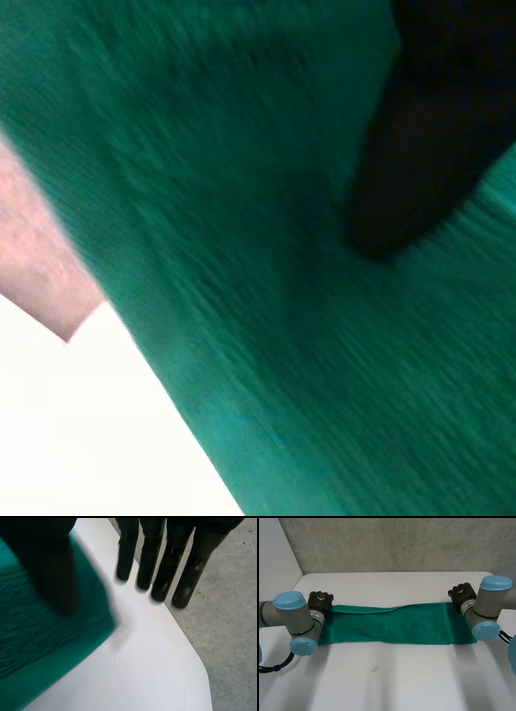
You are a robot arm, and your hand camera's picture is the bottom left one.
For this image, determine the depth of pixel (256, 597).
Roughly 18.0 in.

How far away does pixel (256, 584) sit from the point where this was shot?
That's 17.6 in.

